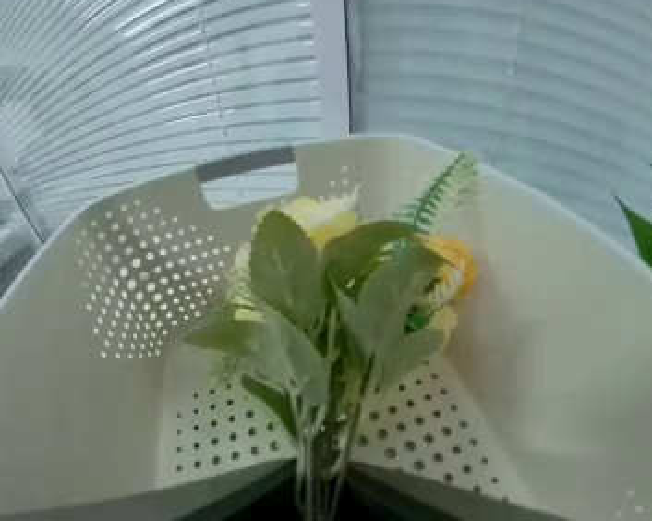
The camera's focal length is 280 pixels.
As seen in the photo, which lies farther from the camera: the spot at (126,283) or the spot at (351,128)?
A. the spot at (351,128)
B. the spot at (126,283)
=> A.
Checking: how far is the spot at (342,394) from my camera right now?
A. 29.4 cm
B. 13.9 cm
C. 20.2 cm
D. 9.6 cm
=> D.
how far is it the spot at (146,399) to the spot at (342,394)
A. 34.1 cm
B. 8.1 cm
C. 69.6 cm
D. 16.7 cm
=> D.
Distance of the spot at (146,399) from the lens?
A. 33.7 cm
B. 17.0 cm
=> B.
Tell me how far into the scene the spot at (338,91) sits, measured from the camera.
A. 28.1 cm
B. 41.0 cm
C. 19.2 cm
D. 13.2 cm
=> A.
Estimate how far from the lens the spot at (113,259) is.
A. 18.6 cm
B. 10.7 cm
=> A.
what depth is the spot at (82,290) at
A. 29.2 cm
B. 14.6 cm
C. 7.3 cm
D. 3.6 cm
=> B.
